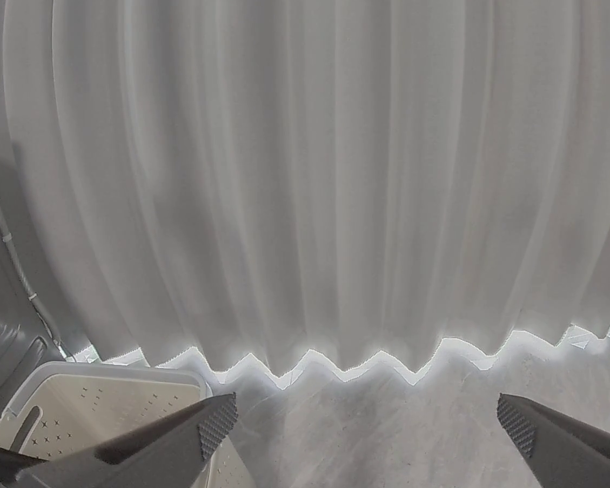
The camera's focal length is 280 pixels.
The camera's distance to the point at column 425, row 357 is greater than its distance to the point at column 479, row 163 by 17.2 cm.
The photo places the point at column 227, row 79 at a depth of 44.9 cm.
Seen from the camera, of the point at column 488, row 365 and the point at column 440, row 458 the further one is the point at column 488, row 365.
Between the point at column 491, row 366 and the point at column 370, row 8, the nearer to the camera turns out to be the point at column 370, row 8.
